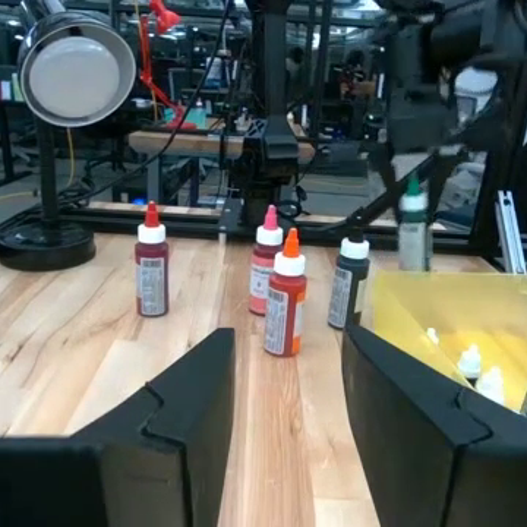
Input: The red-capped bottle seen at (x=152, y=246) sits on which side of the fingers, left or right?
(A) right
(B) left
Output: (B) left
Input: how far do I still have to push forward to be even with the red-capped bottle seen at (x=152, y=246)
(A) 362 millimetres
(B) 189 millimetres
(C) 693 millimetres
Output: (A) 362 millimetres
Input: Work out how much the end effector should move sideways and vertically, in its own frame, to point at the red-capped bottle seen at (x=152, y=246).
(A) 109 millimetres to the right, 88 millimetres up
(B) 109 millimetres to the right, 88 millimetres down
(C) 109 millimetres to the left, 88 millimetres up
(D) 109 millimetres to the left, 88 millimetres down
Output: (D) 109 millimetres to the left, 88 millimetres down
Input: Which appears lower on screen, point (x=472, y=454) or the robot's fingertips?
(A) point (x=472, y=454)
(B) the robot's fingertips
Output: (A) point (x=472, y=454)
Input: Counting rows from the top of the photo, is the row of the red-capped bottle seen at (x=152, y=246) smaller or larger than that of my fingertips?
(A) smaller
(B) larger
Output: (A) smaller
